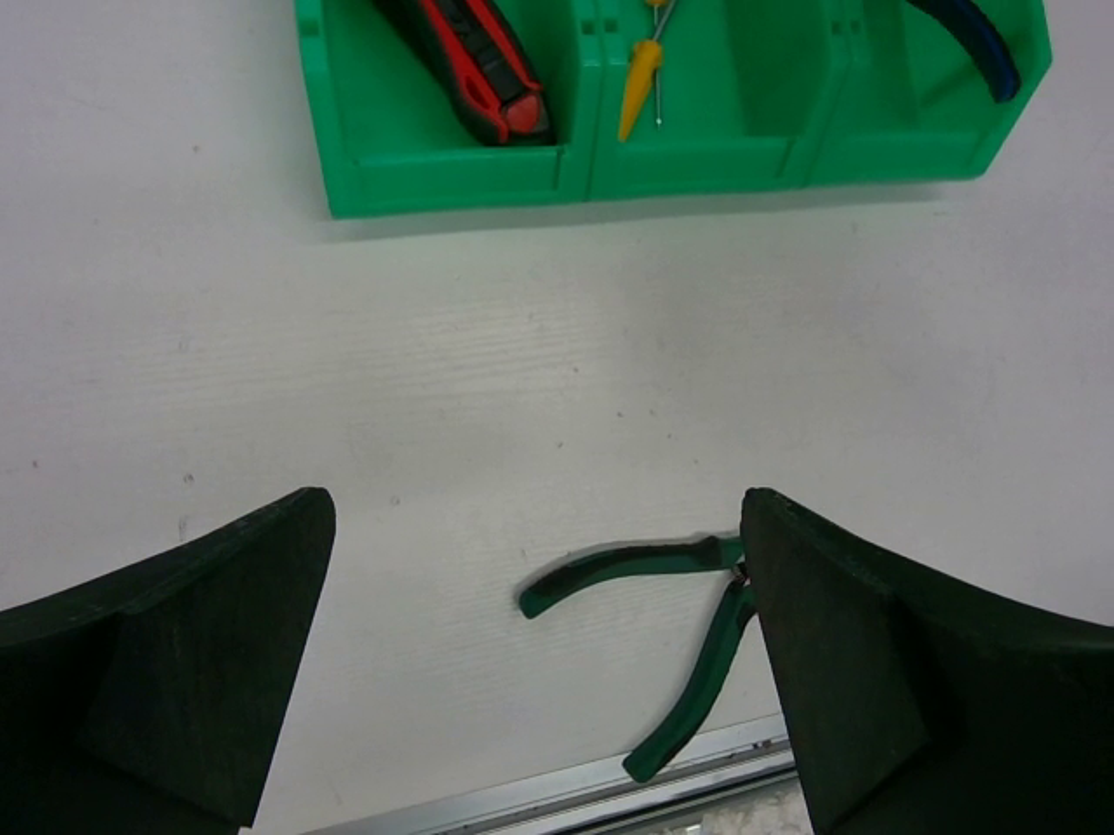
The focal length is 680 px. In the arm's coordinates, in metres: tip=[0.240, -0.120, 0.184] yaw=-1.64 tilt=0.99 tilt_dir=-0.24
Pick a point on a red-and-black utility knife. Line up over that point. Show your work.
Red-and-black utility knife: pixel (474, 51)
Where the gripper would land: (458, 494)
Gap right in the picture: about 0.000 m
Gap up in the picture: about 0.187 m
Picture right, in the arm's axes = (cos(yaw), sin(yaw)) = (cos(-1.64), sin(-1.64)) = (-0.069, -0.998)
Picture up, in the arm's axes = (-sin(yaw), cos(yaw)) = (0.998, -0.069)
Move = gap right * picture right + gap up * picture up = 0.000 * (-0.069, -0.998) + 0.187 * (0.998, -0.069) = (0.187, -0.013) m
Target = tip + move = (0.240, -0.120) + (0.187, -0.013) = (0.427, -0.133) m
Length of the move = sqrt(0.187^2 + (-0.013)^2) = 0.187 m
Lined up before the move (within 0.02 m)? 0.187 >= 0.02, so no
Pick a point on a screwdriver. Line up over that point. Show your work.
Screwdriver: pixel (648, 51)
Where the gripper would land: (458, 494)
Gap right in the picture: about 0.095 m
Gap up in the picture: about 0.230 m
Picture right, in the arm's axes = (cos(yaw), sin(yaw)) = (cos(-1.64), sin(-1.64)) = (-0.069, -0.998)
Picture up, in the arm's axes = (-sin(yaw), cos(yaw)) = (0.998, -0.069)
Move = gap right * picture right + gap up * picture up = 0.095 * (-0.069, -0.998) + 0.230 * (0.998, -0.069) = (0.223, -0.111) m
Target = tip + move = (0.240, -0.120) + (0.223, -0.111) = (0.463, -0.231) m
Length of the move = sqrt(0.223^2 + (-0.111)^2) = 0.249 m
Lined up before the move (within 0.02 m)? 0.249 >= 0.02, so no
